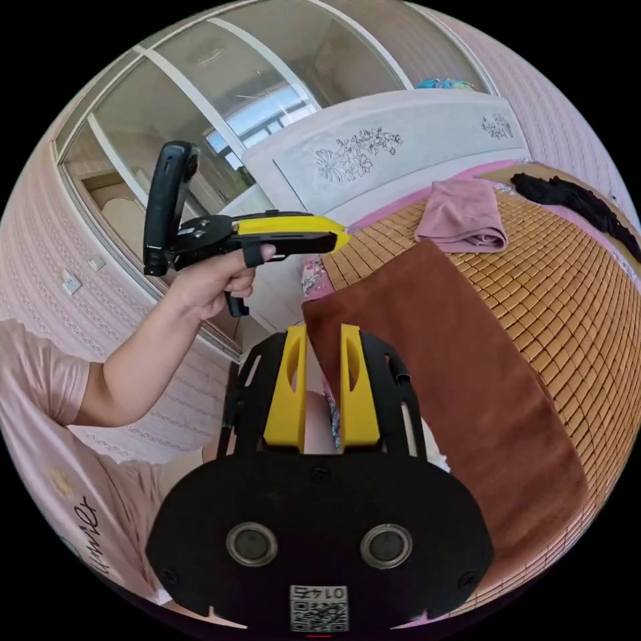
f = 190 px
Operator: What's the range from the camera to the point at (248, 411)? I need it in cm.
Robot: 7 cm
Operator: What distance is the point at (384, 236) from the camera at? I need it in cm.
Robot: 60 cm
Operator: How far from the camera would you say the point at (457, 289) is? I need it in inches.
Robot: 11 in
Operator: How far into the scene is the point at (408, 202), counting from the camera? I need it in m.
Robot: 0.67 m
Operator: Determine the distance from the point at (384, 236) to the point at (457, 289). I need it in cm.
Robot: 41 cm
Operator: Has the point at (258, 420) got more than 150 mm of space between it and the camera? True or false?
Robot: false
